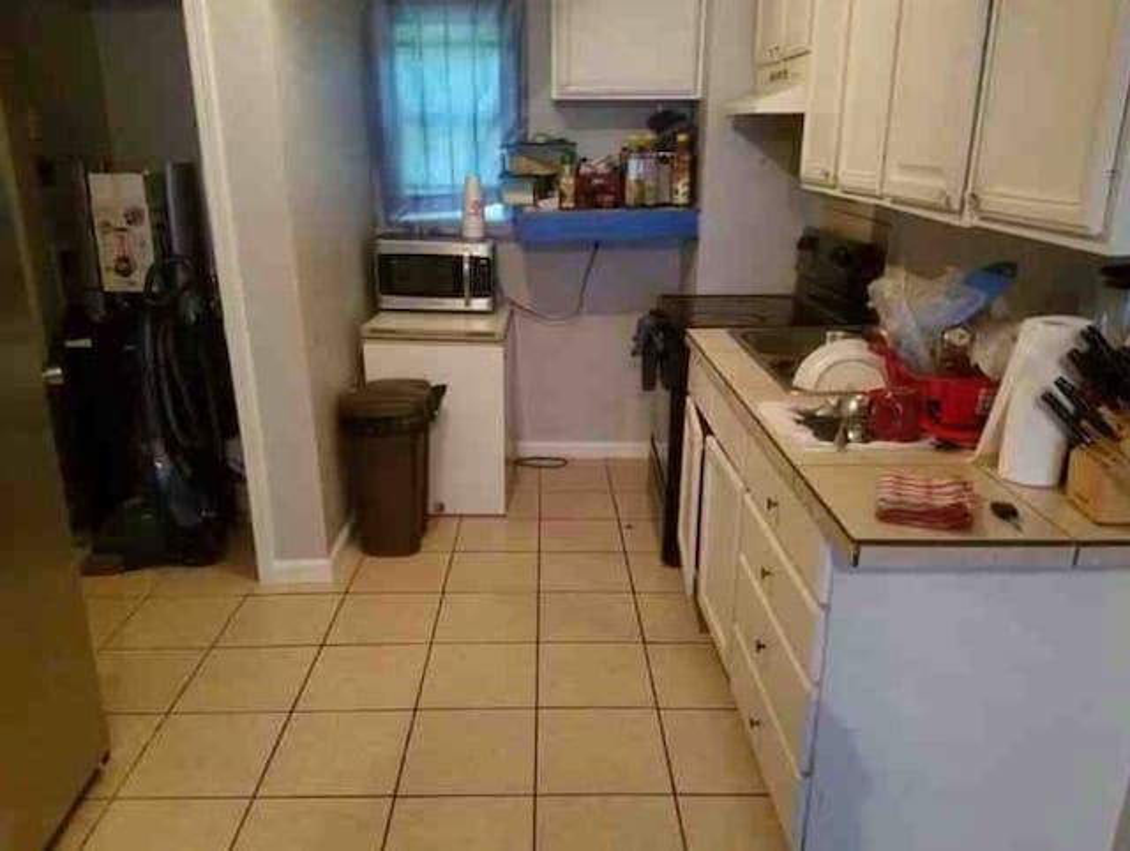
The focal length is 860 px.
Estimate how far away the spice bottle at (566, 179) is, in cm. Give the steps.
Endpoints: (568, 157), (566, 209)
Real size ~ 21.2 cm
Apparent size = sqrt((568 - 566)**2 + (209 - 157)**2) = 52 px
Distance from the camera = focal length * real size / apparent size = 860 * 21.2 / 52 = 350.6 cm
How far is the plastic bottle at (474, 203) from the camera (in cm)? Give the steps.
Endpoints: (473, 175), (473, 239)
Real size ~ 26.7 cm
Apparent size = 239 - 175 = 64 px
Distance from the camera = focal length * real size / apparent size = 860 * 26.7 / 64 = 358.8 cm
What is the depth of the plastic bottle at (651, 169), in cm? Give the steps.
Endpoints: (650, 133), (650, 206)
Real size ~ 29.2 cm
Apparent size = 206 - 133 = 73 px
Distance from the camera = focal length * real size / apparent size = 860 * 29.2 / 73 = 344.0 cm
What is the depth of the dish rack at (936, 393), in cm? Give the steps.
Endpoints: (873, 347), (996, 384)
Real size ~ 25.9 cm
Apparent size = sqrt((996 - 873)**2 + (384 - 347)**2) = 128 px
Distance from the camera = focal length * real size / apparent size = 860 * 25.9 / 128 = 174.0 cm
